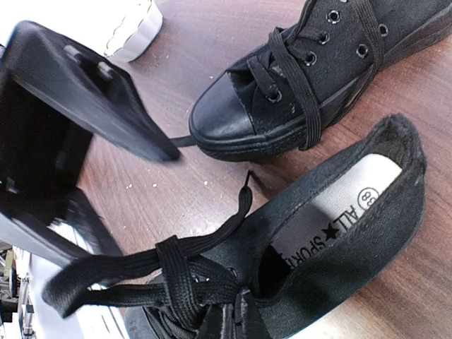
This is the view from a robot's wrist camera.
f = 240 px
Question: If the printed insole were shoved to the right across the picture, would it head toward the middle or the edge?
Answer: the edge

Question: If the gripper sweeps from the far right of the camera view to the far left, does it pass the printed insole before or after passing its current position?
Answer: before

